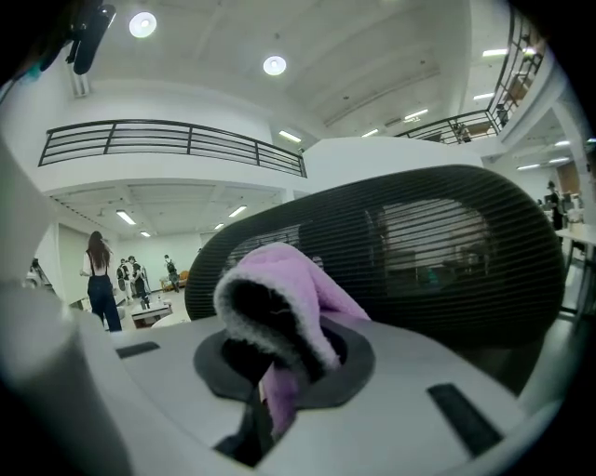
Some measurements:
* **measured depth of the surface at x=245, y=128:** 2.81 meters
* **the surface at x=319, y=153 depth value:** 3.34 meters
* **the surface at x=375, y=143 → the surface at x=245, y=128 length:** 2.96 meters
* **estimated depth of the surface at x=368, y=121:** 4.74 meters
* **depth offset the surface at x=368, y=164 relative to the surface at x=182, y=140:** 0.70 meters
